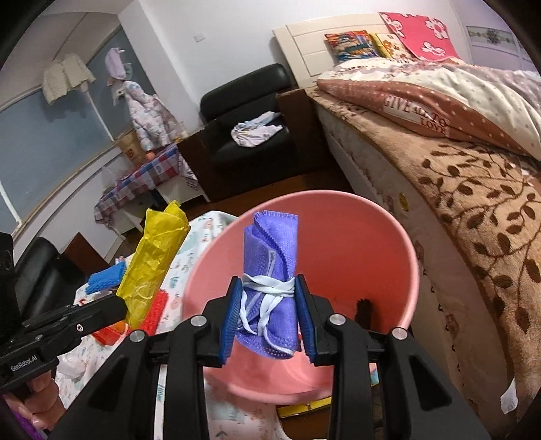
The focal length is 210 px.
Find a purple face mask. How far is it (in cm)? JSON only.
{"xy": [267, 330], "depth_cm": 10.2}
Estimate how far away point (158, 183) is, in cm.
144.7
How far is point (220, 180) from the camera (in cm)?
139.1
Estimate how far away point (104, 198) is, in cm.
156.6
